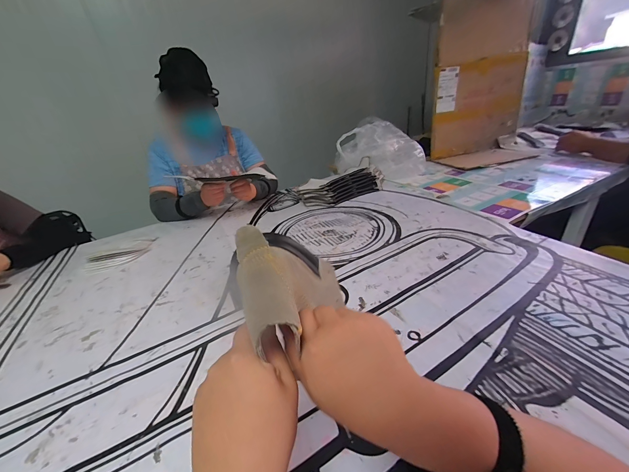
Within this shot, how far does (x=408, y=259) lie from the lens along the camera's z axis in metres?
0.64

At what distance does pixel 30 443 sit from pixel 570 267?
94.4cm

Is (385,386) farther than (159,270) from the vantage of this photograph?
No

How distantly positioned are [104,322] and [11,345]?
17.5 cm

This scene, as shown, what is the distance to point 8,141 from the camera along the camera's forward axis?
1.61 metres

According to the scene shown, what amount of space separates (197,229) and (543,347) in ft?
3.10

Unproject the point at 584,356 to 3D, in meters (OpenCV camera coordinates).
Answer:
(0.381, 0.170, 0.379)

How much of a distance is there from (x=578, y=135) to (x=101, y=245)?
172.2 centimetres

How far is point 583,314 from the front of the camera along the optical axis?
438 millimetres

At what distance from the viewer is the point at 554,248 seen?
58.7 cm

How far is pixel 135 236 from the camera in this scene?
0.95 m

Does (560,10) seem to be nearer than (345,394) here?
No

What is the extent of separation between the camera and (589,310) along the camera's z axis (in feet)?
1.45

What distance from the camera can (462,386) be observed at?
370 mm

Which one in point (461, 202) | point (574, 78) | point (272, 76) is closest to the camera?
point (461, 202)

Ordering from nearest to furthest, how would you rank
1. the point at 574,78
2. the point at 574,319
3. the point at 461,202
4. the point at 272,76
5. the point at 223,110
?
the point at 574,319
the point at 461,202
the point at 574,78
the point at 272,76
the point at 223,110

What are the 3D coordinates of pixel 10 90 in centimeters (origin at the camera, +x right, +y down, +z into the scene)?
(-171.9, -82.4, 151.6)

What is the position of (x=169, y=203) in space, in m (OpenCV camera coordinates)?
(-0.554, -0.123, 1.022)

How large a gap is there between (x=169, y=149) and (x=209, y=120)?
0.624 ft

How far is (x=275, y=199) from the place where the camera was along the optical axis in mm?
1118

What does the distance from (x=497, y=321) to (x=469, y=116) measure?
1059 mm

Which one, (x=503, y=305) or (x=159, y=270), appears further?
(x=159, y=270)

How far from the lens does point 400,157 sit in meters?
1.11
